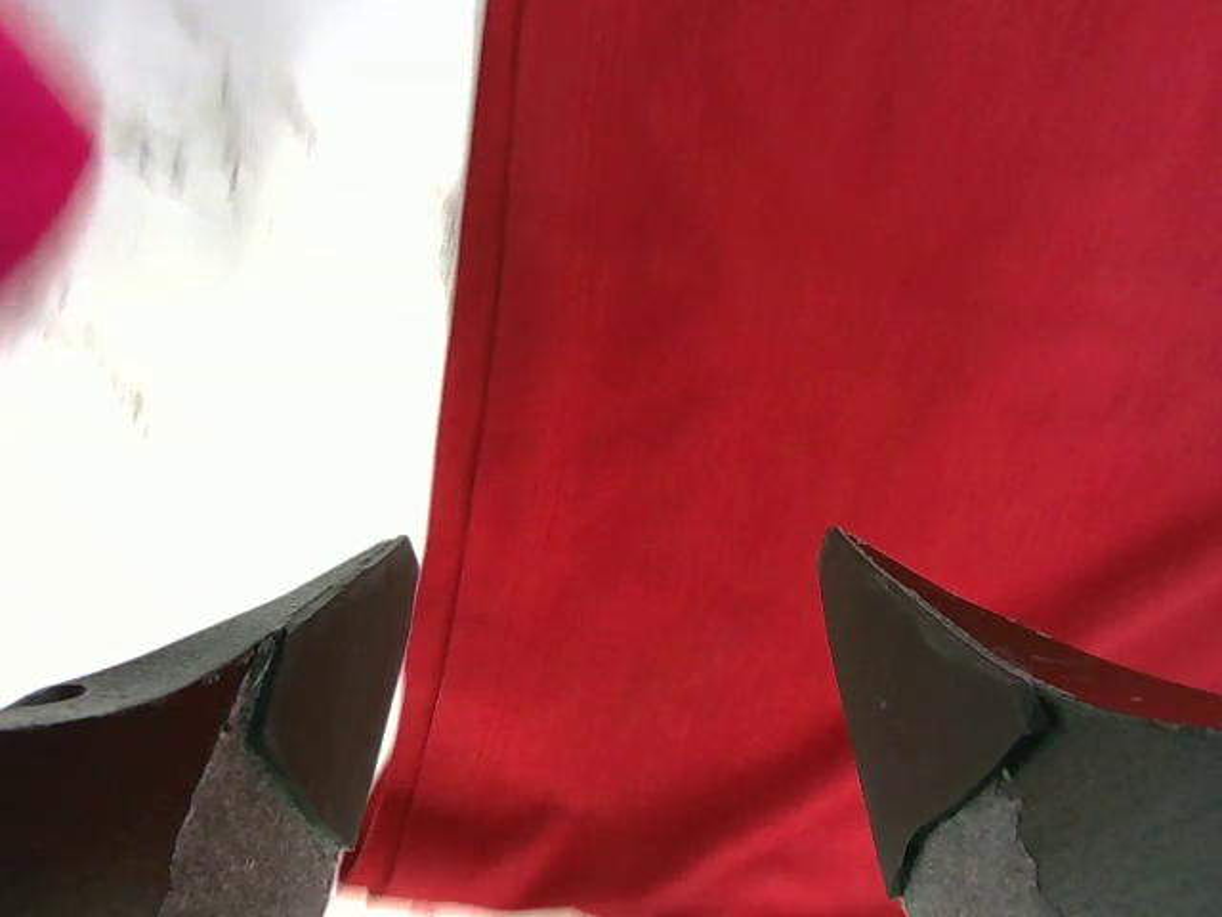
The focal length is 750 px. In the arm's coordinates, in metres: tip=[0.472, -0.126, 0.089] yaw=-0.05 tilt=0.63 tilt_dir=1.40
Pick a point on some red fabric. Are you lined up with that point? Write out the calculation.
Red fabric: at (867, 268)
Spot straight below the gripper: (594, 465)
Offset right in the image: about 0.076 m
Offset up in the image: about 0.055 m
Image right, in the arm's axes = (cos(yaw), sin(yaw)) = (cos(-0.05), sin(-0.05)) = (0.999, -0.050)
Image up, in the arm's axes = (-sin(yaw), cos(yaw)) = (0.050, 0.999)
Move = offset right * image right + offset up * image up = 0.076 * (0.999, -0.050) + 0.055 * (0.050, 0.999) = (0.079, 0.051) m
Goal = tip + move = (0.472, -0.126) + (0.079, 0.051) = (0.551, -0.075) m
Distance to move = sqrt(0.079^2 + 0.051^2) = 0.094 m
Lined up (within 0.02 m)? 0.094 >= 0.02, so no
